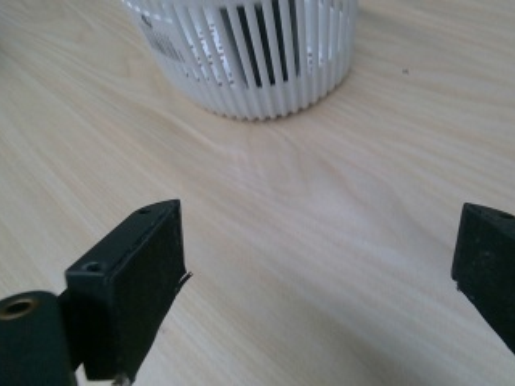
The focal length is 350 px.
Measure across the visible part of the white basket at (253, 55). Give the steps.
Physical size ~ 12.2 cm
Edges: (156, 59), (350, 59)
Apparent size = 350 - 156 = 194 px
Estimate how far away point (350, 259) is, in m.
0.178
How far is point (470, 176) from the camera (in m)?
0.194
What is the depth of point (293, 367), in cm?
15.5
